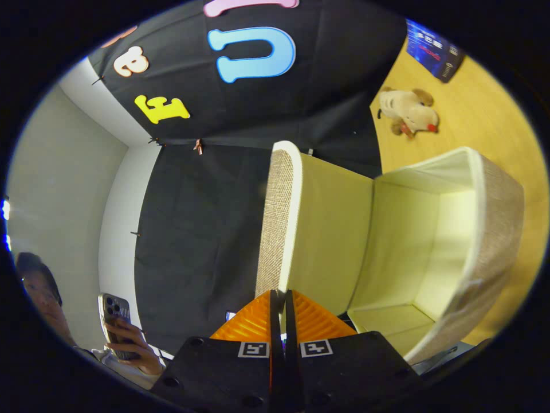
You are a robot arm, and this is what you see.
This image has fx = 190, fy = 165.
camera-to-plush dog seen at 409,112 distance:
29 cm.
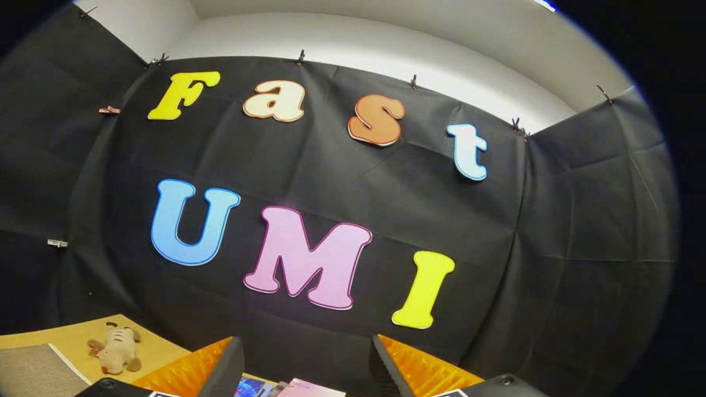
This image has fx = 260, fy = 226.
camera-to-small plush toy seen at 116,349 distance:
34 cm.
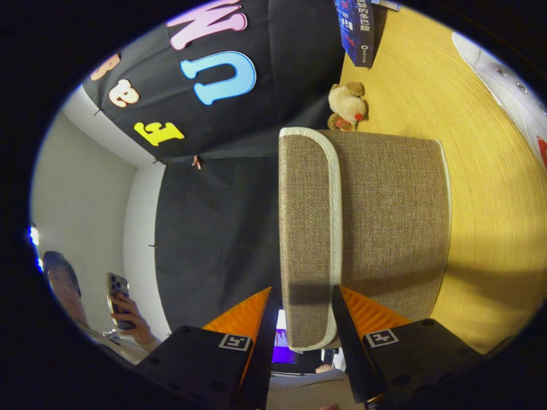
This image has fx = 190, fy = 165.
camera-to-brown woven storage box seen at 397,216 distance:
13 cm.
